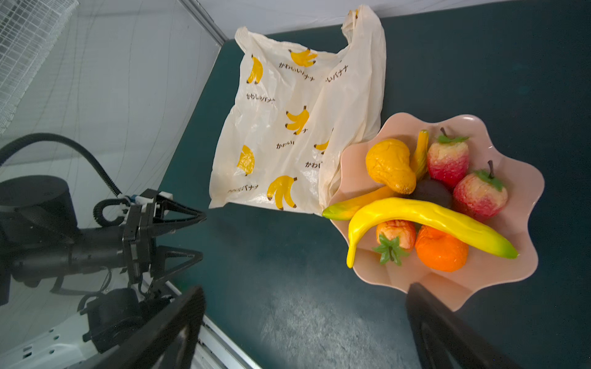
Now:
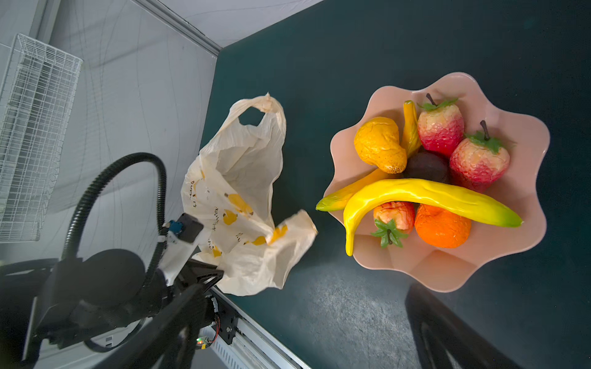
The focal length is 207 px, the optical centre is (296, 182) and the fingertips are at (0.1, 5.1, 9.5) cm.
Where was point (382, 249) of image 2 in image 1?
[380, 265]
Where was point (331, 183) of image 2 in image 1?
[336, 193]
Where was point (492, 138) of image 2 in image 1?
[496, 177]
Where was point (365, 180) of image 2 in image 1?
[371, 195]
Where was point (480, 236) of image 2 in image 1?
[475, 263]
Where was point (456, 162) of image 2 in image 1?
[461, 193]
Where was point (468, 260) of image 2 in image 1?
[464, 285]
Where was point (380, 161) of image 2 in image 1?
[391, 180]
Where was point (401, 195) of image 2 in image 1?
[410, 214]
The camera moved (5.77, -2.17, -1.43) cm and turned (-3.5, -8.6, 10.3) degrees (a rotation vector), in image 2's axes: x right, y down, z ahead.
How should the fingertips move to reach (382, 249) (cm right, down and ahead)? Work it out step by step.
In image 1: (380, 265)
Lens distortion: small
Without the rotation = (380, 265) rotated by (3.5, 8.6, -10.3) degrees = (430, 237)
Parallax in x = 430 - 382 = 48 px
Pixels from centre = 430 - 296 = 134 px
Depth = (focal length * move right - pixels from centre * move ahead) / parallax = (207 * 5.77 - 134 * (-1.43)) / 48 = (1194.39 - (-191.62)) / 48 = 1386.01 / 48 = 28.9 cm
Right of the camera ≈ 11.9 cm
Down from the camera ≈ 8.8 cm
Offset = (right, down, depth) - fingertips = (11.9, 8.8, 28.9) - (0.1, 5.1, 9.5) = (11.8, 3.7, 19.4) cm
Between the fingers? no
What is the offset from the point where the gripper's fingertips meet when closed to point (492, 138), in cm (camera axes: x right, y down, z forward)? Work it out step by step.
In image 1: (496, 177)
Lens distortion: small
Without the rotation = (496, 177) rotated by (3.5, 8.6, -10.3) degrees = (563, 116)
Parallax in x = 563 - 492 = 71 px
Pixels from centre = 563 - 296 = 267 px
Depth = (focal length * move right - pixels from centre * move ahead) / parallax = (207 * 5.77 - 267 * (-1.43)) / 71 = (1194.39 - (-381.81)) / 71 = 1576.2 / 71 = 22.2 cm
Right of the camera ≈ 21.1 cm
Down from the camera ≈ -4.3 cm
Offset = (right, down, depth) - fingertips = (21.1, -4.3, 22.2) - (0.1, 5.1, 9.5) = (21.0, -9.4, 12.7) cm
Between the fingers? no
